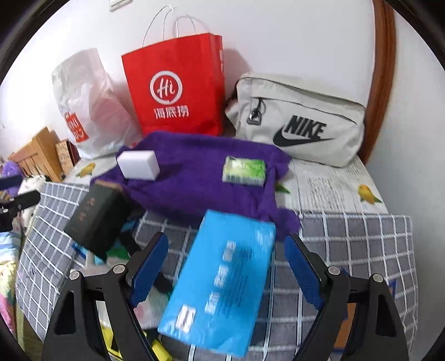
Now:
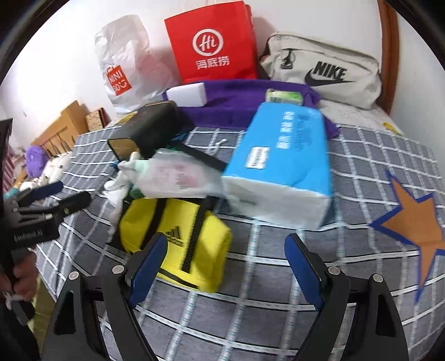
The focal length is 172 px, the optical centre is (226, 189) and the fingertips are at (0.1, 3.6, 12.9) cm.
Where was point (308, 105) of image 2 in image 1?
[269, 190]
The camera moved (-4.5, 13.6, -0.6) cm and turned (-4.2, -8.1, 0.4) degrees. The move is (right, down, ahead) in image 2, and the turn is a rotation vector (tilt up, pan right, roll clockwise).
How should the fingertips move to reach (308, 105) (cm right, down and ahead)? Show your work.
Match in image 1: (269, 190)
Lens distortion: too large to triangulate
Depth by eye ≈ 25.2 cm
Right of the camera ≈ 14.6 cm
Down from the camera ≈ -14.8 cm
Offset = (right, down, depth) − fingertips = (14.6, -14.8, 25.2) − (0.1, 3.6, 12.9) = (14.5, -18.4, 12.3) cm
Would the fingertips close on that exact spot? no
